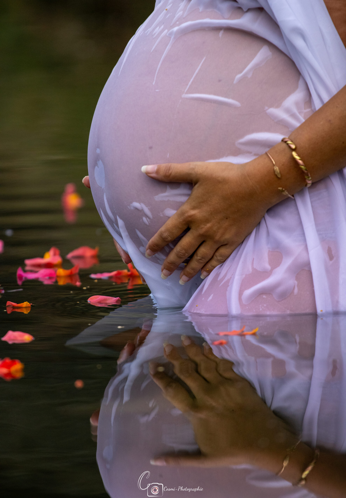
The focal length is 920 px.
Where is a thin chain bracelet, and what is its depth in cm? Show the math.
Location: (298, 161)
Opposite edges: (285, 136), (310, 186)
Apparent size = √((310 − 285)² + (186 − 136)²) = 56 px
True size ≈ 5.2 cm
Depth = focal length × true size ÷ apparent size = 920 × 5.2 ÷ 56 = 85.4 cm
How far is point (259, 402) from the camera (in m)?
0.728
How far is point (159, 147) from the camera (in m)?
0.936
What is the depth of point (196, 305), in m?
0.955
